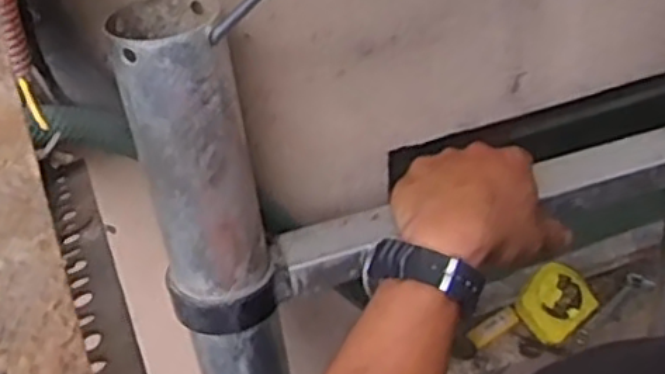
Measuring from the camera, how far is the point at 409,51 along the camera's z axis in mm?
551

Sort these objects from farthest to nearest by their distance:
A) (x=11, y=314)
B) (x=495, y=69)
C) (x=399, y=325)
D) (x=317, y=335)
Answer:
(x=317, y=335), (x=495, y=69), (x=399, y=325), (x=11, y=314)

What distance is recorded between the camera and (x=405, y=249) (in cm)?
49.3

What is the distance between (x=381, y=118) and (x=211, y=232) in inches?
6.46

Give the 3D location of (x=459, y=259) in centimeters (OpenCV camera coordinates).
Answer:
(7.5, 4.3, 48.4)

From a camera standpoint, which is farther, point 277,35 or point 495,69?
point 495,69

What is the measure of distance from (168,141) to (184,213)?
0.171ft

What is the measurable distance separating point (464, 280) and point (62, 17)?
0.881 feet

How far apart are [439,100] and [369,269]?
0.148 metres

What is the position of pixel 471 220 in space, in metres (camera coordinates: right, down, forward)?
(0.086, 0.020, 0.500)

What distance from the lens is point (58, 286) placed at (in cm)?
12.5

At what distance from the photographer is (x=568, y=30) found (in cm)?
59.1

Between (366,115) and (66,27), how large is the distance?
22.3 cm

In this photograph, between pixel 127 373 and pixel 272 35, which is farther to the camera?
pixel 272 35

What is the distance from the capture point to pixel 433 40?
55.2cm

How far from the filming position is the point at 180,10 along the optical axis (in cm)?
46.8

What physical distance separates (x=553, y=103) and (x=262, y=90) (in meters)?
0.234

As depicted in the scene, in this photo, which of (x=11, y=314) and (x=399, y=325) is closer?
(x=11, y=314)

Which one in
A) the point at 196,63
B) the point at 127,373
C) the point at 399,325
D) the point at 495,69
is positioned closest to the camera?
the point at 127,373

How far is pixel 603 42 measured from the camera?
2.006 ft

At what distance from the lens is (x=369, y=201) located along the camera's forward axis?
635 millimetres

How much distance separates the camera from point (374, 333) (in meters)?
0.474

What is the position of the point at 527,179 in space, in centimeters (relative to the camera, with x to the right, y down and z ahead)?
(13.2, -0.5, 54.9)
